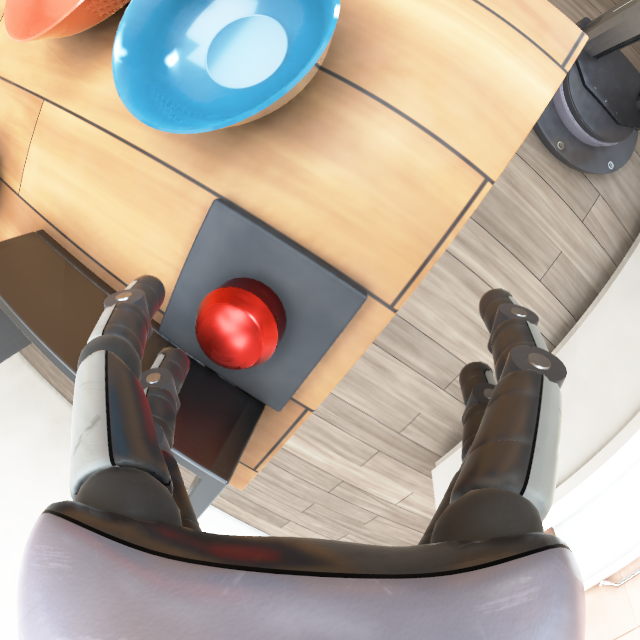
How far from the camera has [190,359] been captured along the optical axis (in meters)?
0.203

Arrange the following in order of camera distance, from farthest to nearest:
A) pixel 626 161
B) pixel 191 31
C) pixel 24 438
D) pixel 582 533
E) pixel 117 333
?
pixel 24 438
pixel 582 533
pixel 626 161
pixel 191 31
pixel 117 333

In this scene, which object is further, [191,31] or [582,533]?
[582,533]

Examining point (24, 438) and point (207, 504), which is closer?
point (207, 504)

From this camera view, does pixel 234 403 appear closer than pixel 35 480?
Yes

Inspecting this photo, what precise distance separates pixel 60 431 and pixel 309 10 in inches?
83.98

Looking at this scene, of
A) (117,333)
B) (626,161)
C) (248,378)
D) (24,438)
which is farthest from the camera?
(24,438)

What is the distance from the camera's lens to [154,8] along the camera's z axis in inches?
3.82

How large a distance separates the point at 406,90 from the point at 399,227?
0.243 feet

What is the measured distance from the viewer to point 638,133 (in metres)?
0.619

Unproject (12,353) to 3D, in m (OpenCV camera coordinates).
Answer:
(-0.290, 0.032, 0.211)

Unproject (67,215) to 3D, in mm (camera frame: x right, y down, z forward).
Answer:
(-193, -80, 190)

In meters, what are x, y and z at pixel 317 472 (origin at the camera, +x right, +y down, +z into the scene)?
(-0.011, 0.698, 1.389)

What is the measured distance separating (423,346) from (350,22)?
103.5cm

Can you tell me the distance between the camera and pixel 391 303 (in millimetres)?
180

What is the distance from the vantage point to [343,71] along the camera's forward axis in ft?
0.441

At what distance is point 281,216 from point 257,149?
4.0 cm

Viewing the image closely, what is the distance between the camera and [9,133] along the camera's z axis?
6.58 inches

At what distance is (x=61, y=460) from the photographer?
1285mm

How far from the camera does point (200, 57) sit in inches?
5.17

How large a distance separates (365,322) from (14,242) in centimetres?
26.6

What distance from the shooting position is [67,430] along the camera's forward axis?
1439 millimetres

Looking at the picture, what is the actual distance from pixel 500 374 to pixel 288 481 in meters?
1.578
